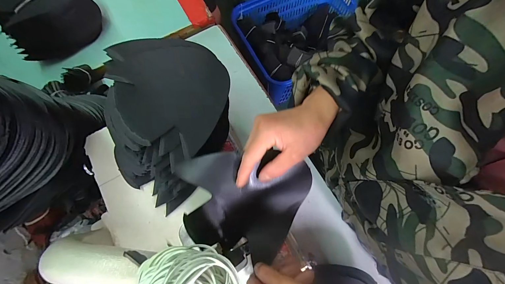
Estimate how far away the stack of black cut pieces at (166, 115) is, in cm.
36.1
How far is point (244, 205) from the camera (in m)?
0.271
